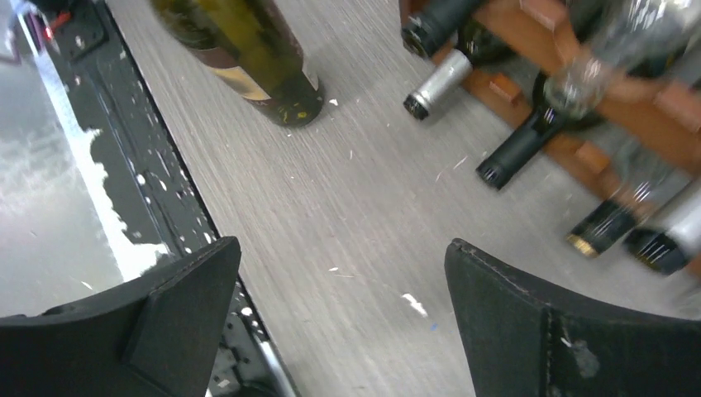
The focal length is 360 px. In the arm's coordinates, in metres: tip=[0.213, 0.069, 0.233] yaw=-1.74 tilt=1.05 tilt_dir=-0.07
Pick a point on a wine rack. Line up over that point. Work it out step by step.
Wine rack: at (653, 107)
Going straight down, the gripper lands at: (379, 257)
Error right in the picture ≈ 0.169 m
Error up in the picture ≈ 0.080 m
Picture right, in the arm's axes = (cos(yaw), sin(yaw)) = (cos(-1.74), sin(-1.74)) = (-0.168, -0.986)
Picture up, in the arm's axes = (-sin(yaw), cos(yaw)) = (0.986, -0.168)
Move = error right × picture right + error up × picture up = 0.169 × (-0.168, -0.986) + 0.080 × (0.986, -0.168) = (0.050, -0.180) m
New position = tip + move = (0.213, 0.069) + (0.050, -0.180) = (0.263, -0.111) m
Length of the move = √(0.050² + (-0.180)²) = 0.187 m
Lined up before moving (within 0.02 m)? 0.187 ≥ 0.02, so no
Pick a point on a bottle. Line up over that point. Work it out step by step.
Bottle: at (235, 33)
Going straight down, the gripper lands at: (379, 257)
Error right in the picture ≈ -0.083 m
Error up in the picture ≈ 0.149 m
Picture right, in the arm's axes = (cos(yaw), sin(yaw)) = (cos(-1.74), sin(-1.74)) = (-0.168, -0.986)
Picture up, in the arm's axes = (-sin(yaw), cos(yaw)) = (0.986, -0.168)
Move = error right × picture right + error up × picture up = -0.083 × (-0.168, -0.986) + 0.149 × (0.986, -0.168) = (0.161, 0.057) m
New position = tip + move = (0.213, 0.069) + (0.161, 0.057) = (0.374, 0.126) m
Length of the move = √(0.161² + 0.057²) = 0.171 m
Lined up before moving (within 0.02 m)? 0.171 ≥ 0.02, so no
